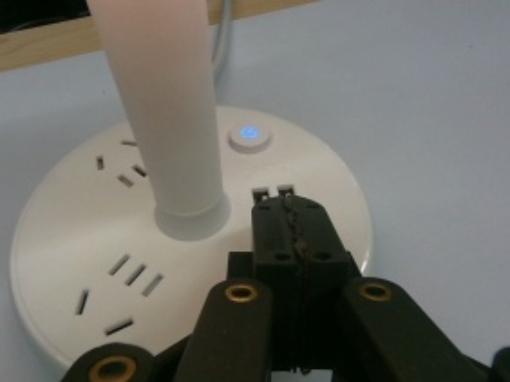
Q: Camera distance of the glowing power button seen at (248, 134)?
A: It's 147 mm away.
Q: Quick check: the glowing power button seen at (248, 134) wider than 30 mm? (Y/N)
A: N
